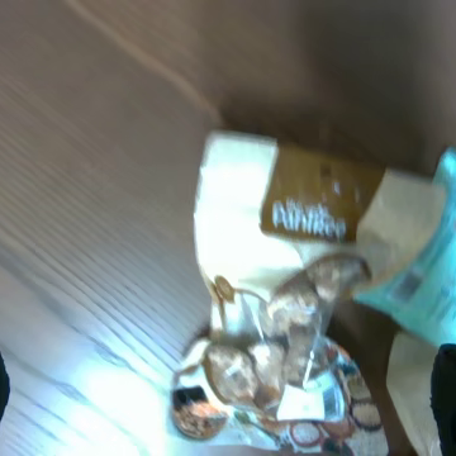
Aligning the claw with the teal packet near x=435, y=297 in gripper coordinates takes 169 millimeters right and 101 millimeters down.
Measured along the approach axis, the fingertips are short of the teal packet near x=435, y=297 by 171 millimeters.
